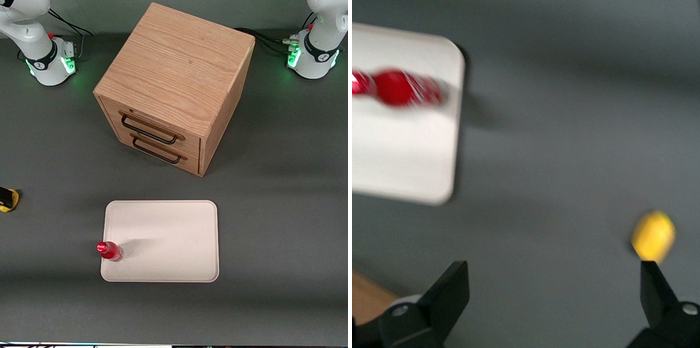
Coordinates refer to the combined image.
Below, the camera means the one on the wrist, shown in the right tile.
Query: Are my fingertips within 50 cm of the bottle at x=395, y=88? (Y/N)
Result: Y.
